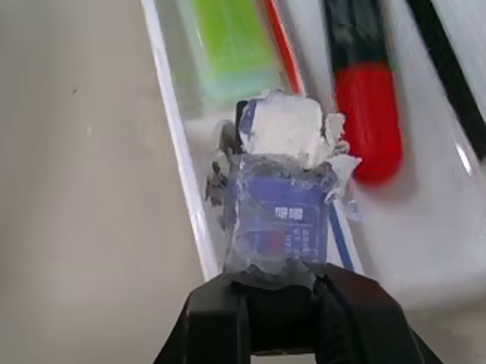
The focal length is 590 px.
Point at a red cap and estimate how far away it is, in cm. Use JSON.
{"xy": [364, 127], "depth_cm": 16.9}
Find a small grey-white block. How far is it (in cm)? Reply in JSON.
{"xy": [278, 194], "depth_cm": 9.7}
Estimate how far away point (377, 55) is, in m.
0.175
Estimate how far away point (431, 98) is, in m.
0.182
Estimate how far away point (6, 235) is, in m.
0.180
